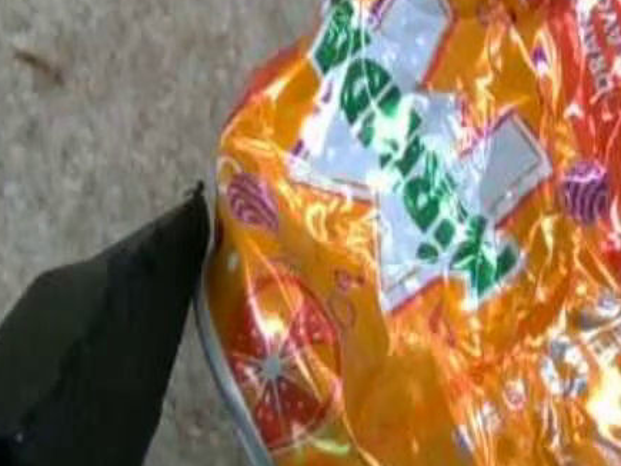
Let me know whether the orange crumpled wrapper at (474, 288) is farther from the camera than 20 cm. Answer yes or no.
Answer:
No.
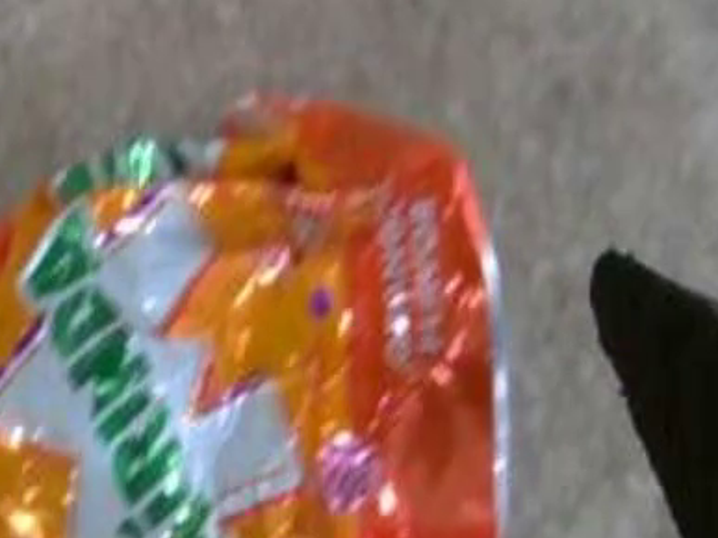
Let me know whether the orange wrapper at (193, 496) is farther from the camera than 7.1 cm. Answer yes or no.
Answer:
Yes.
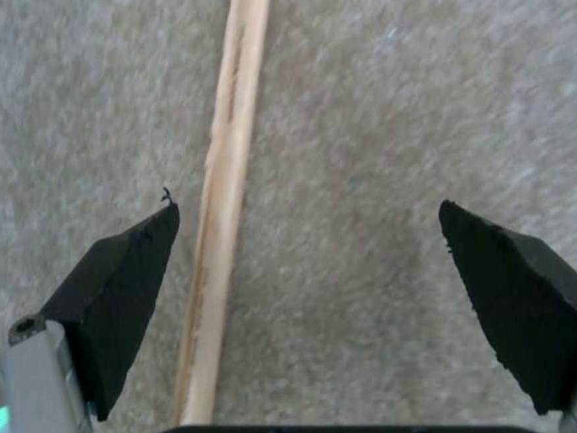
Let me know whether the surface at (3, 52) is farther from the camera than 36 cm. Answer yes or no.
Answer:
No.
